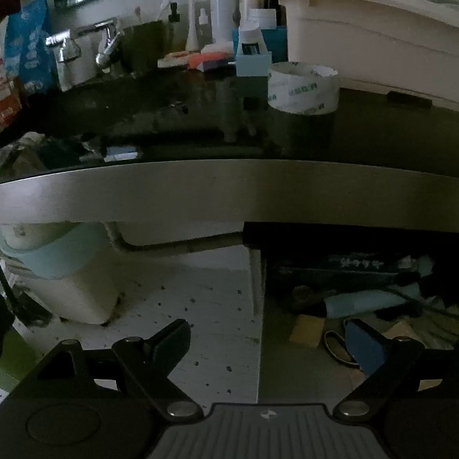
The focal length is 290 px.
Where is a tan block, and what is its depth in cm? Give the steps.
Location: (307, 331)
Endpoints: (293, 327), (322, 334)
Span in the image = √((322 - 293)² + (334 - 327)²) = 30 px
Real span ≈ 4.6 cm
Depth = focal length × real span / span in the image = 290 × 4.6 / 30 = 44.5 cm
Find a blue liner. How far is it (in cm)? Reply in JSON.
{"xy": [64, 259], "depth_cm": 56.8}
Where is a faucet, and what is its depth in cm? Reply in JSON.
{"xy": [111, 41], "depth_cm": 44.8}
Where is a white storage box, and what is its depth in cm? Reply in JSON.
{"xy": [399, 49], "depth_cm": 30.0}
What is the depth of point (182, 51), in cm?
51.4
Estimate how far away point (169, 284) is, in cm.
105.1
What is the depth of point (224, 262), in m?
1.077
